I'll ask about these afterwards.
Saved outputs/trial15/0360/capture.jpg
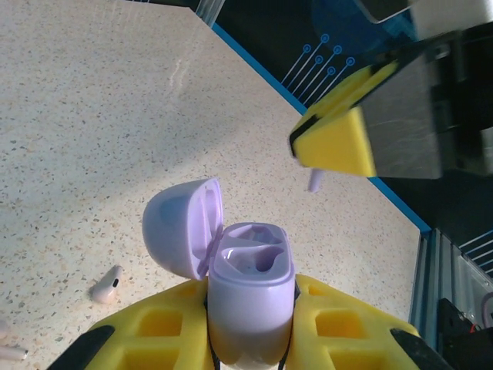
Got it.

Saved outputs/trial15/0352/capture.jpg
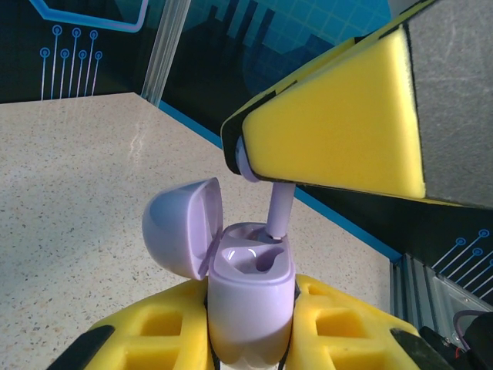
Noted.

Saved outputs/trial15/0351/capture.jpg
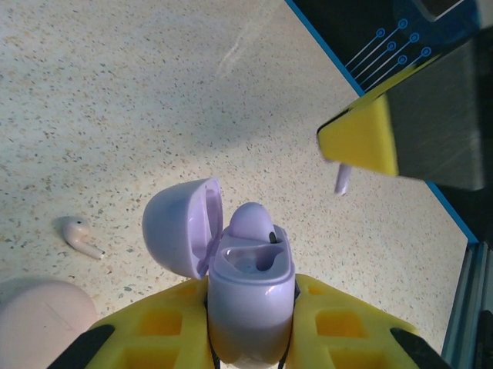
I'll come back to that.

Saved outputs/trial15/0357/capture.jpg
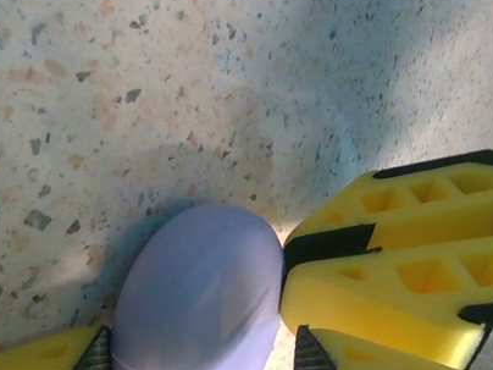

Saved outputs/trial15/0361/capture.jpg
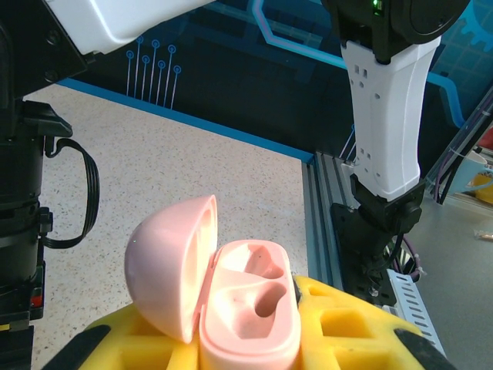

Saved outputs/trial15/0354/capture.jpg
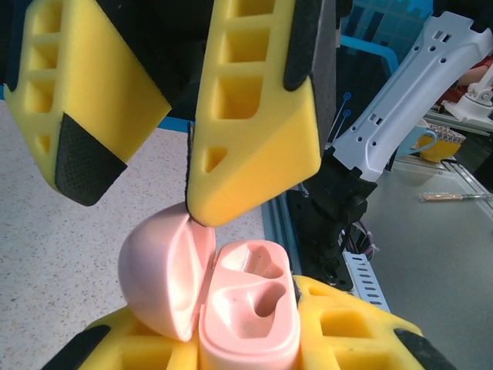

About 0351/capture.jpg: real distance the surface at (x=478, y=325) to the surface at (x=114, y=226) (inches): 20
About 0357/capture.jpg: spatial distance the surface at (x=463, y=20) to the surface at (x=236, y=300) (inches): 9
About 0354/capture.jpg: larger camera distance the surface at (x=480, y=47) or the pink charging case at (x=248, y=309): surface at (x=480, y=47)
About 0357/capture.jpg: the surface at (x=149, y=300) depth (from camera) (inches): 3
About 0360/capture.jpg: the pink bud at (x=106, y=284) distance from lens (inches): 9
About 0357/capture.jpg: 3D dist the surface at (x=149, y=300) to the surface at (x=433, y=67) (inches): 8
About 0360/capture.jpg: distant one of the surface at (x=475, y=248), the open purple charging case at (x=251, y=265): surface at (x=475, y=248)
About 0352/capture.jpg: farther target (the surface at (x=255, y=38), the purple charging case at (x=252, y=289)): surface at (x=255, y=38)
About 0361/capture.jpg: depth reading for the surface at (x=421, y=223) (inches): 24
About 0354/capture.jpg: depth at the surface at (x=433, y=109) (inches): 46
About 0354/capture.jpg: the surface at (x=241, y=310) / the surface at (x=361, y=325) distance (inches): 1
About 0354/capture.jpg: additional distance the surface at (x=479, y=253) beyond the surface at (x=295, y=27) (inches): 20
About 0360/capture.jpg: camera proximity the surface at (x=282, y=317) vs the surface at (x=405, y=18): surface at (x=282, y=317)
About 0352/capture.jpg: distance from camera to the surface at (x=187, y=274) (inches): 3
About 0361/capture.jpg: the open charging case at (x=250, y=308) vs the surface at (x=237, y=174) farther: surface at (x=237, y=174)
